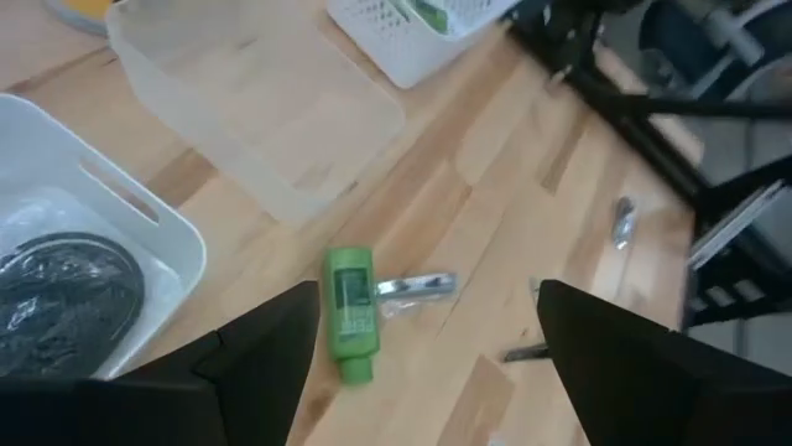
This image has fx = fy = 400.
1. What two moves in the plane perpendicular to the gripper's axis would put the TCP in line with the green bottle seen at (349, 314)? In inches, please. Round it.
The sideways and vertical offset from the gripper's axis to the green bottle seen at (349, 314) is 2 in left and 4 in down.
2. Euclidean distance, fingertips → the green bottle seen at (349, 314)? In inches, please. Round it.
About 7 in from the green bottle seen at (349, 314).
